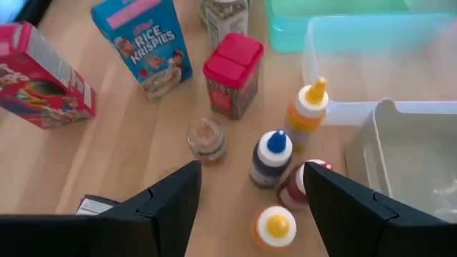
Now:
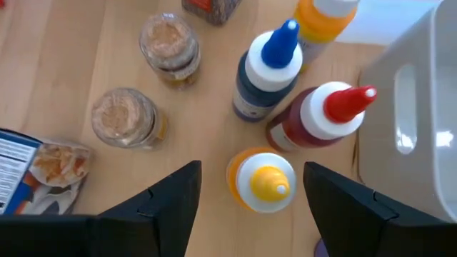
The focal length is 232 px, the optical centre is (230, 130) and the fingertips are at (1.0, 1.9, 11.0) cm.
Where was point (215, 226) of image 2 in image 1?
out of view
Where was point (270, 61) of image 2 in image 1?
[272, 149]
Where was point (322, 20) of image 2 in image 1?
[304, 119]
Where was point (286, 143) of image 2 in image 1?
[291, 202]
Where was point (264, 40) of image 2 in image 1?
[268, 137]
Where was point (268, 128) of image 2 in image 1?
[278, 191]
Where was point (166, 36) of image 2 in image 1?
[205, 133]
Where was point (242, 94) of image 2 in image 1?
[257, 169]
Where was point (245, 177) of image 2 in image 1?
[262, 221]
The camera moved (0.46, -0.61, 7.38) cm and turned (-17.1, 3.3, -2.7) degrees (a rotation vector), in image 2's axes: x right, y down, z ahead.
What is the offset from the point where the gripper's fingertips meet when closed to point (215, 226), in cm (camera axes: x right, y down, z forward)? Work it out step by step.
In image 1: out of view, so can't triangulate
Depth by eye ≈ 19.4 cm
Right of the camera = (x - centre x) * depth / focal length = (215 - 230) * 19.4 / 232 = -1.3 cm
Down from the camera = (y - centre y) * depth / focal length = (226 - 130) * 19.4 / 232 = 8.0 cm
Offset = (right, down, depth) - fingertips = (-1.3, 8.0, 19.4) - (1.0, 1.9, 11.0) = (-2.3, 6.1, 8.4) cm
Would closing now pinch that exact spot? no
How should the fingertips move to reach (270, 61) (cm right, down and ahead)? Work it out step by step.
In image 1: (272, 149)
Lens distortion: small
Corrected for the turn = (272, 149) rotated by (17.1, -3.3, 2.7) degrees = (260, 81)
Shift in y = 81 - 61 = 20 px
Pixels from centre = 81 - 130 = -49 px
Depth = (focal length * move down - pixels from centre * move ahead) / shift = (232 * (-0.61) - (-49) * 7.38) / 20 = (-141.52 - (-361.62)) / 20 = 220.1 / 20 = 11.0 cm
Right of the camera = (x - centre x) * depth / focal length = (270 - 230) * 11.0 / 232 = 1.9 cm
Down from the camera = (y - centre y) * depth / focal length = (61 - 130) * 11.0 / 232 = -3.3 cm
Offset = (right, down, depth) - fingertips = (1.9, -3.3, 11.0) - (1.0, 1.9, 11.0) = (0.9, -5.2, 0.0) cm
Would closing now pinch that exact spot? no
